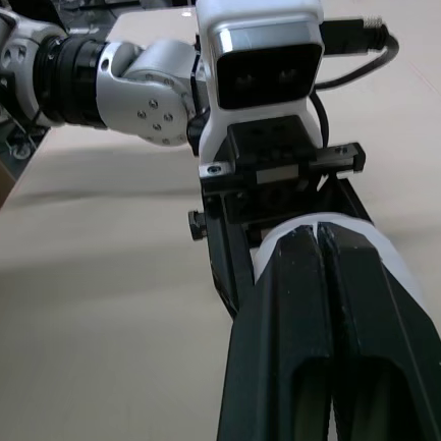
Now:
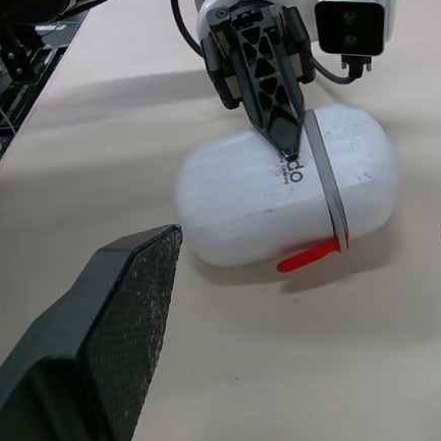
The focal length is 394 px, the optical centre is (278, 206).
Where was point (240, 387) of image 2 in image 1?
out of view
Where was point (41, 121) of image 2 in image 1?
[23, 193]
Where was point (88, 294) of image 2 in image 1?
on the gripper
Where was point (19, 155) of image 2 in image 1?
out of view
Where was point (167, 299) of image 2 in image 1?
on the gripper
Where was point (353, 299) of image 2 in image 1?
out of view
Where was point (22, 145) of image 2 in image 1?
out of view
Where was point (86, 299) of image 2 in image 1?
on the gripper
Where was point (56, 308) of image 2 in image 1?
on the gripper
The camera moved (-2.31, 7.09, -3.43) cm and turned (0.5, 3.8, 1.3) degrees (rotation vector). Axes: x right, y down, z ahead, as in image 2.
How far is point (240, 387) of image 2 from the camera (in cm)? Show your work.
In image 1: out of view, so can't triangulate
Depth by eye: about 15.0 cm
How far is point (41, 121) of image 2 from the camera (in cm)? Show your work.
In image 1: (23, 193)
Lens distortion: too large to triangulate
Depth by eye: about 33.6 cm
